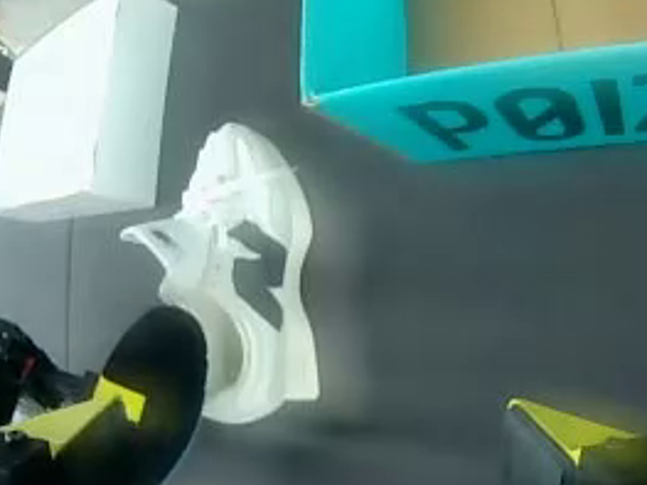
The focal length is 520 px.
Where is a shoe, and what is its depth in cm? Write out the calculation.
Pixel: (232, 252)
Opposite edges: (193, 175), (299, 400)
Size in the image = sqrt((299 - 193)**2 + (400 - 175)**2) = 249 px
True size ~ 23.1 cm
Depth = focal length * true size / size in the image = 520 * 23.1 / 249 = 48.2 cm
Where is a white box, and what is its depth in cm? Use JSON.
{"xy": [84, 102], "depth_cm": 60.4}
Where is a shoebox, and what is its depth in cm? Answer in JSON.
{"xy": [414, 55], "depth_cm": 44.3}
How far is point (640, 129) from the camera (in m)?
0.304
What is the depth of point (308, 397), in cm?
46.6
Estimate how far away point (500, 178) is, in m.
0.394
